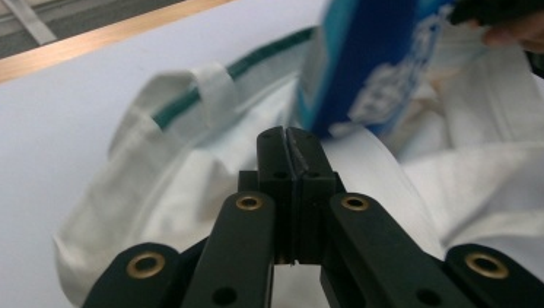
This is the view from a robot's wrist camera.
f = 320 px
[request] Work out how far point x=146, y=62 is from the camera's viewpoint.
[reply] 33.8 cm.
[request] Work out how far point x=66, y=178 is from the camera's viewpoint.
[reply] 24.3 cm.
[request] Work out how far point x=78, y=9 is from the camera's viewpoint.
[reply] 138.2 cm.
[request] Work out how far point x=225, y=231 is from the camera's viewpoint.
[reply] 6.6 cm.
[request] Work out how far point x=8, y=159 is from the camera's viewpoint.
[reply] 24.3 cm.
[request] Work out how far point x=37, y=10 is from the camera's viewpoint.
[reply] 132.2 cm.
